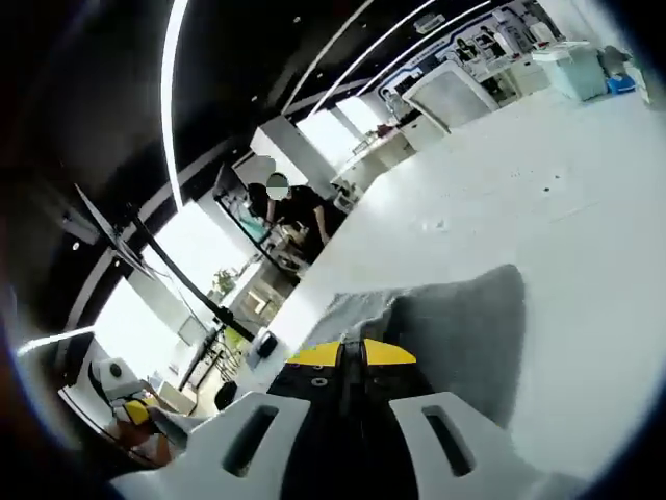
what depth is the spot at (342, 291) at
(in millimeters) around 454 mm
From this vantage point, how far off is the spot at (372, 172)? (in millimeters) around 3264 mm
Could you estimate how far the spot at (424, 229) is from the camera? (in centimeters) around 40 cm
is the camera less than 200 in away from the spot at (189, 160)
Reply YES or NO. YES
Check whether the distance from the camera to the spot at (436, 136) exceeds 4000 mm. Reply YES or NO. NO
